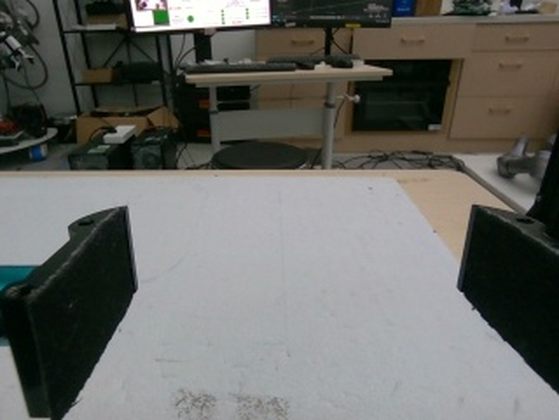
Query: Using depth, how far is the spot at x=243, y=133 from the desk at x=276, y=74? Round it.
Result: about 51 centimetres
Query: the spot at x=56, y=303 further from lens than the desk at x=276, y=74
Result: no
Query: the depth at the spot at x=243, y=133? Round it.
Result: about 190 centimetres
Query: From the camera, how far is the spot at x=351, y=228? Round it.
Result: about 32 centimetres
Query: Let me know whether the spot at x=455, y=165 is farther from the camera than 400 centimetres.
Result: no
